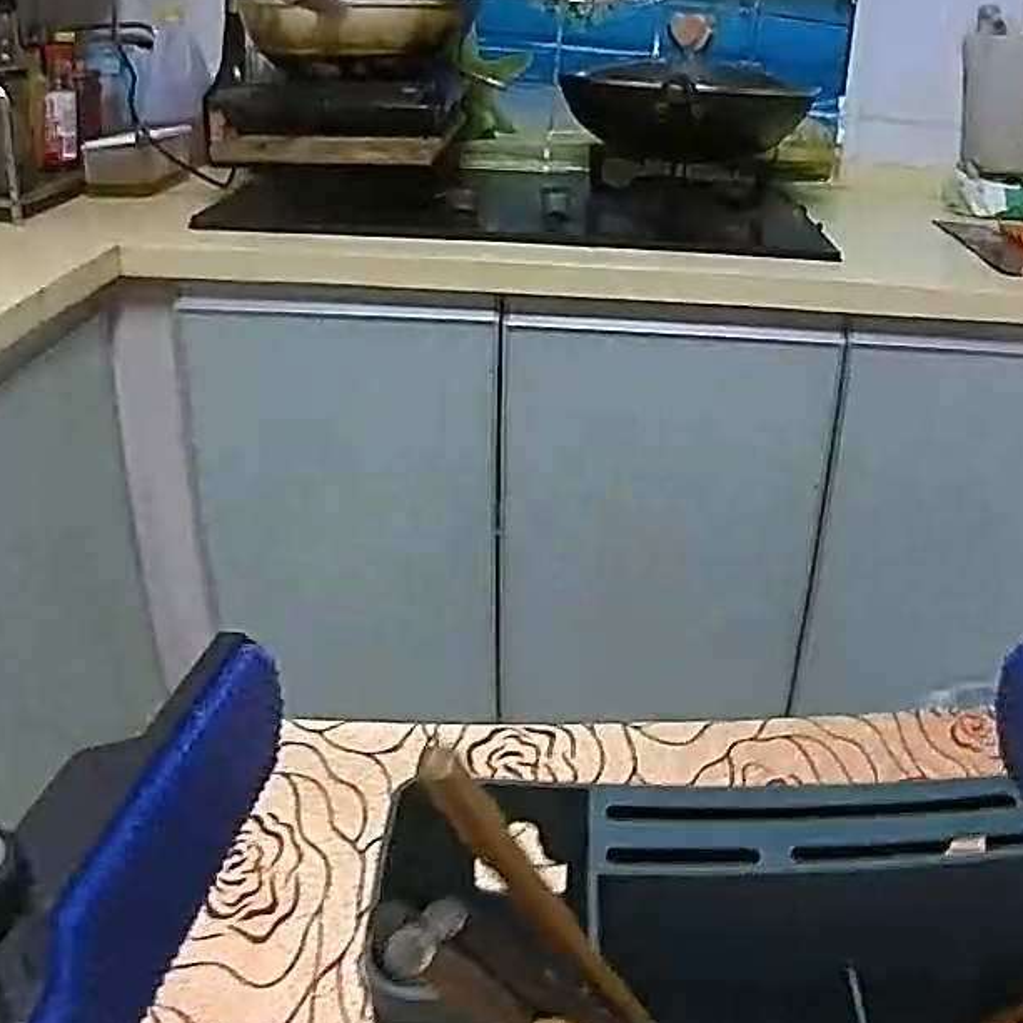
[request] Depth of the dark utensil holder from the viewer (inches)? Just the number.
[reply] 10.2
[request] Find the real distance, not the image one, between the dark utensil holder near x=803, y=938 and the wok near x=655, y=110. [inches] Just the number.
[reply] 39.3
